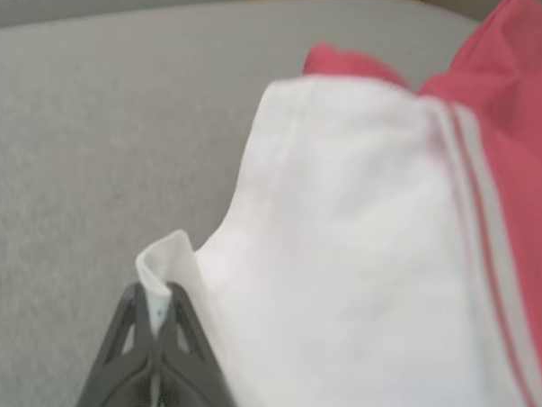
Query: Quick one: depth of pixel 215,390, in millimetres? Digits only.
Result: 70
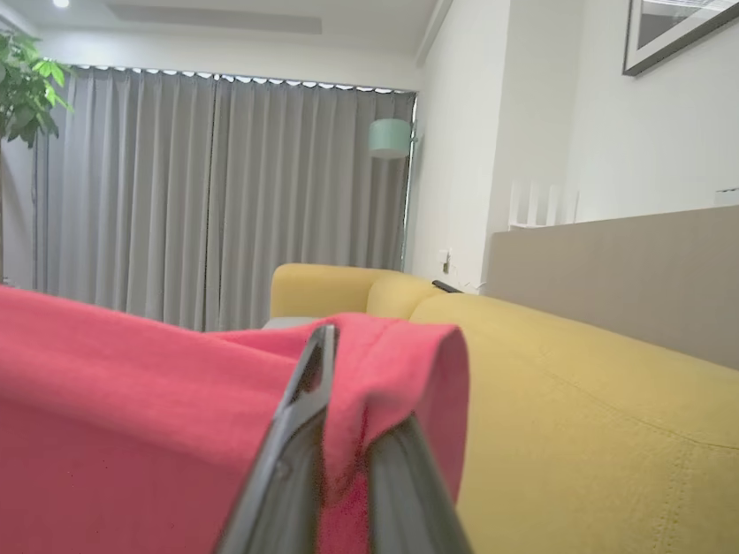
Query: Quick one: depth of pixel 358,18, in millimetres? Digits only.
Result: 2939
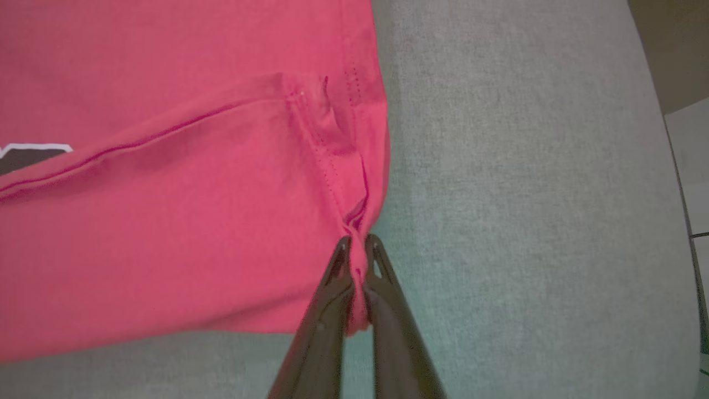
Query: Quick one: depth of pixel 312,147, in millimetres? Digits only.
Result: 124
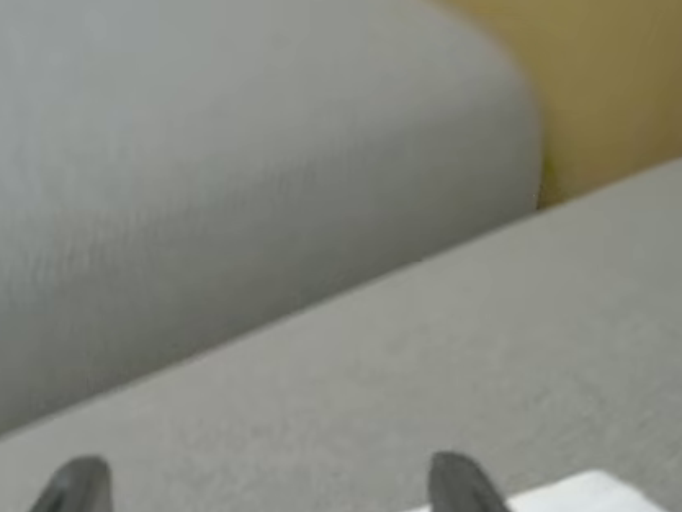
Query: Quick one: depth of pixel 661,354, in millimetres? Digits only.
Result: 322
